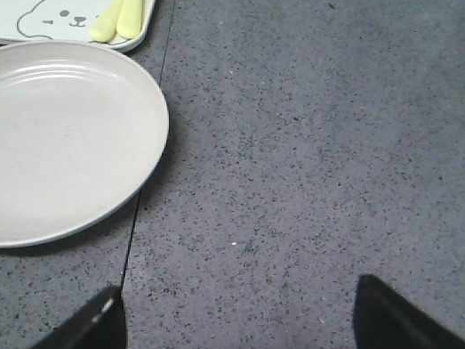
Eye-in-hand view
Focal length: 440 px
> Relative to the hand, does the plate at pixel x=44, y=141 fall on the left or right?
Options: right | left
left
